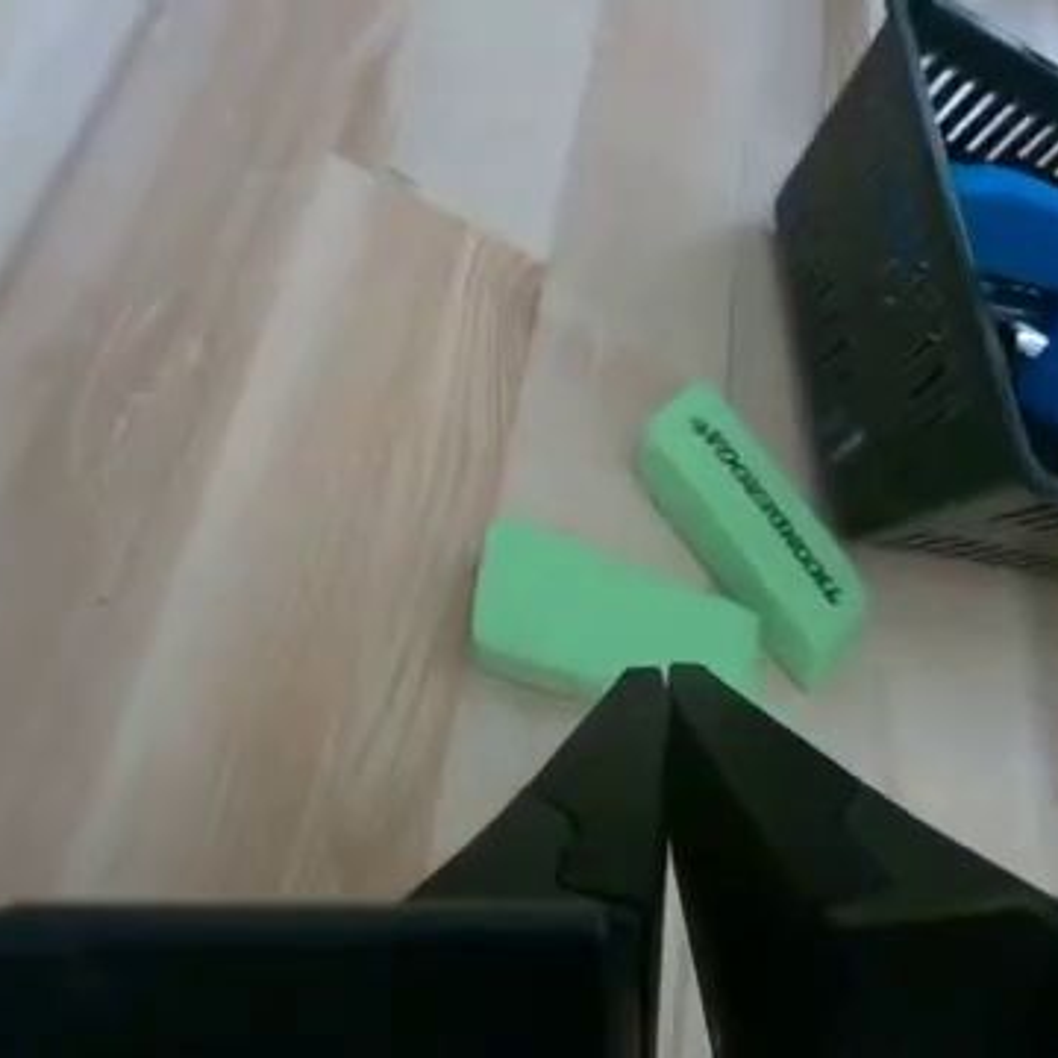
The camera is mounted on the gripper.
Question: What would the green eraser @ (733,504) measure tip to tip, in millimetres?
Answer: About 56mm.

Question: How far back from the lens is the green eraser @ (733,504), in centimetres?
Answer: About 17.5cm.

